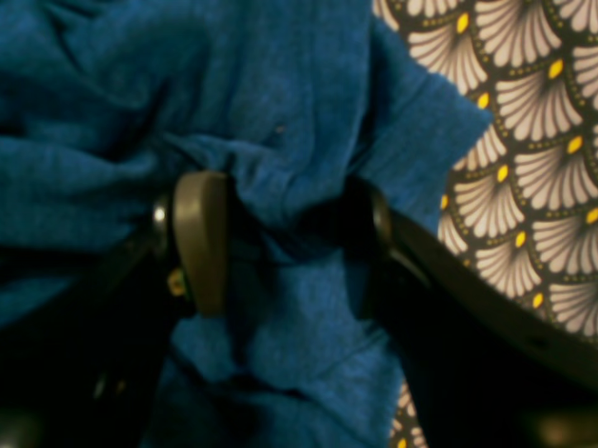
estimated depth of the spot at pixel [58, 46]: 7.6 centimeters
the spot at pixel [64, 43] depth: 7.8 centimeters
depth of the spot at pixel [329, 189]: 9.3 centimeters
nearer item, the spot at pixel [329, 91] vs the spot at pixel [577, 126]: the spot at pixel [329, 91]
